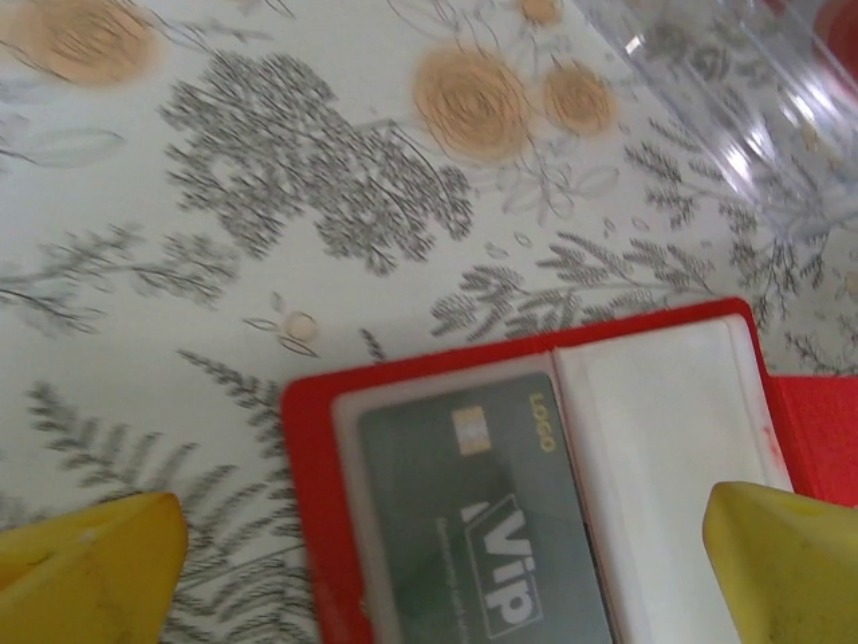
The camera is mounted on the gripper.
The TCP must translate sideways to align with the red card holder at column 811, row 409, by thirteen centimetres right.
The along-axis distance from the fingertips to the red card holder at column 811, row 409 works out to eight centimetres.
